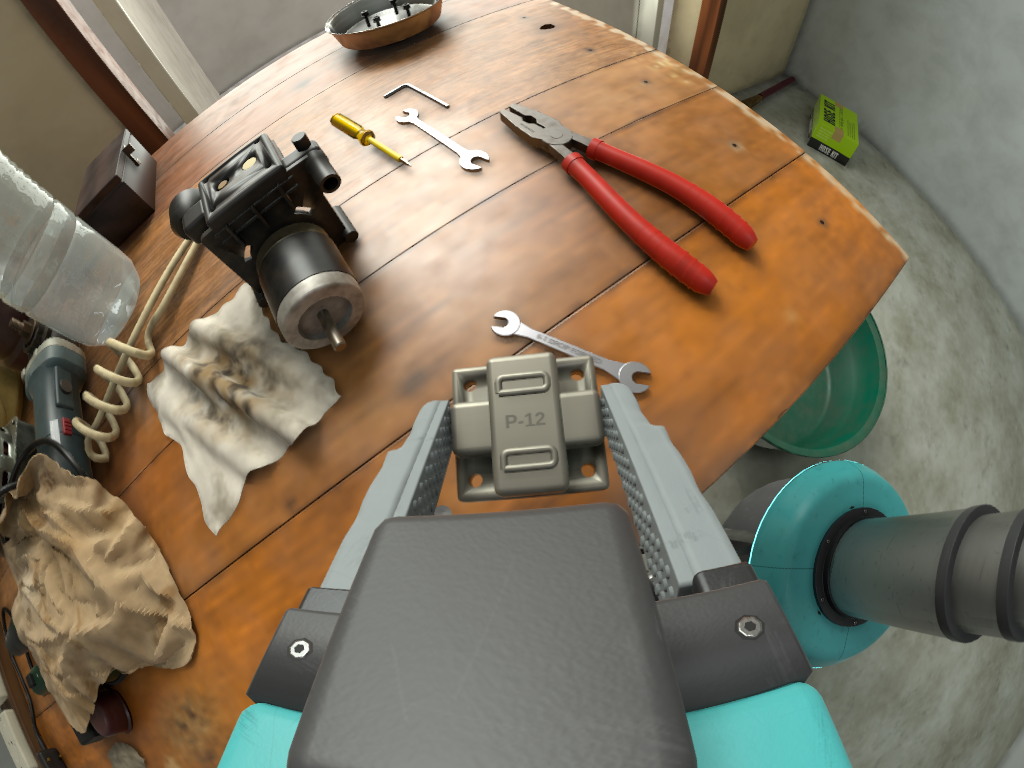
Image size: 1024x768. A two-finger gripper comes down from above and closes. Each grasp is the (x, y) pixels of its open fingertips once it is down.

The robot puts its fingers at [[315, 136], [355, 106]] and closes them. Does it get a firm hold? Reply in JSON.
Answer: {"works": false, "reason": "slips"}

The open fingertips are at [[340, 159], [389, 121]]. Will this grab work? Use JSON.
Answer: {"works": true}

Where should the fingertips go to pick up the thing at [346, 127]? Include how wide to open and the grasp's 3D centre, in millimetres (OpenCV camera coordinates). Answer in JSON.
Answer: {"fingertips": [[353, 153], [384, 130]], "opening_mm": 36, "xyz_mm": [-124, -210, 320]}

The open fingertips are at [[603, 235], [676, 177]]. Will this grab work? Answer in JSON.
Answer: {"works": true}

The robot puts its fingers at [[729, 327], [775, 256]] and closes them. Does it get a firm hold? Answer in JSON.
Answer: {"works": false, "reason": "misses"}

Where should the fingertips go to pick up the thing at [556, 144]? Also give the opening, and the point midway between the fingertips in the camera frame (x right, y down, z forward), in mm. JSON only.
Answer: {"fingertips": [[582, 223], [659, 163]], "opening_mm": 88, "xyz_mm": [79, -136, 276]}

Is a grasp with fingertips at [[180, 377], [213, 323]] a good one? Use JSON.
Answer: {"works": false, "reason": "off_balance"}

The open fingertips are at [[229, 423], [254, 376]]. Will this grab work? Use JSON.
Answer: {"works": true}

